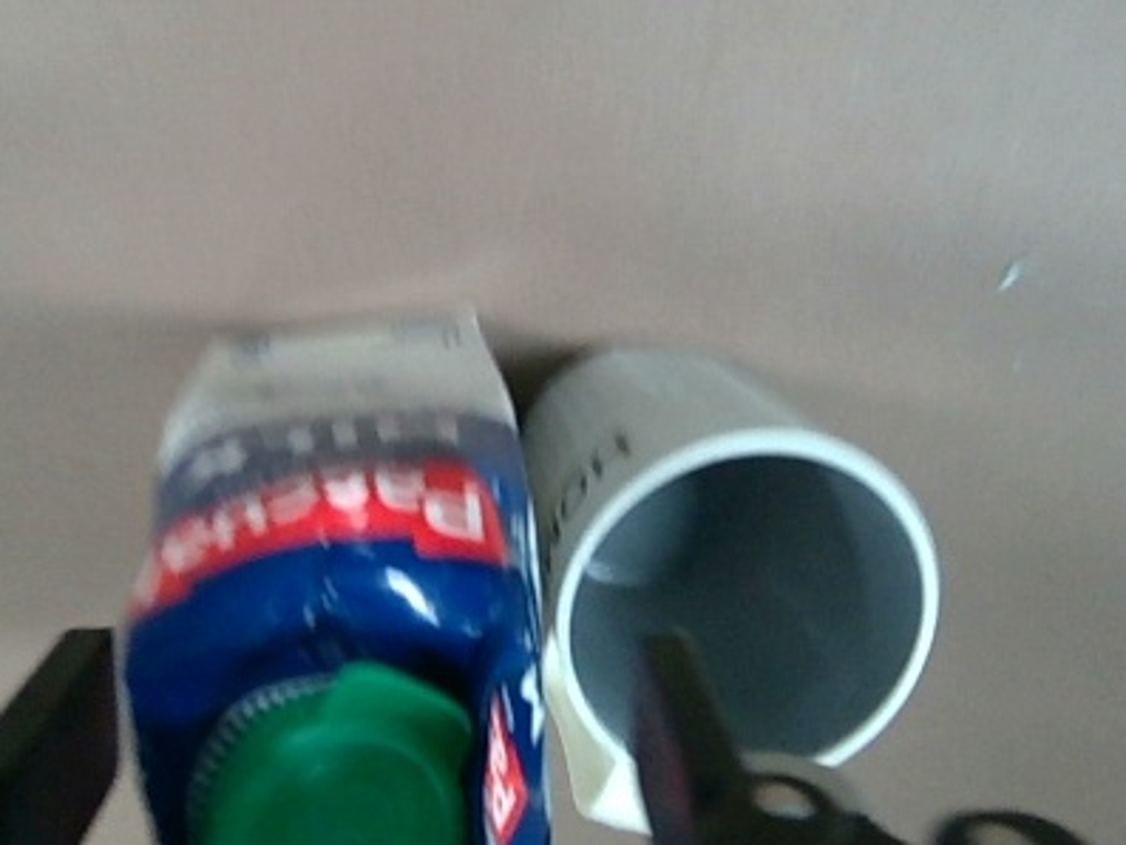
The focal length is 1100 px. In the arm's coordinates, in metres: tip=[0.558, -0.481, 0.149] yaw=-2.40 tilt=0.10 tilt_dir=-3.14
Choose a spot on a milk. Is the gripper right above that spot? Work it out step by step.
Milk: pixel (338, 605)
Where the gripper would land: (373, 716)
Error right in the picture: about -0.005 m
Error up in the picture: about 0.023 m
Picture right, in the arm's axes = (cos(yaw), sin(yaw)) = (cos(-2.40), sin(-2.40)) = (-0.737, -0.675)
Picture up, in the arm's axes = (-sin(yaw), cos(yaw)) = (0.675, -0.737)
Move = error right * picture right + error up * picture up = -0.005 * (-0.737, -0.675) + 0.023 * (0.675, -0.737) = (0.019, -0.014) m
Target = tip + move = (0.558, -0.481) + (0.019, -0.014) = (0.577, -0.495) m
Distance to move = sqrt(0.019^2 + (-0.014)^2) = 0.024 m
Lined up (within 0.02 m)? 0.024 >= 0.02, so no
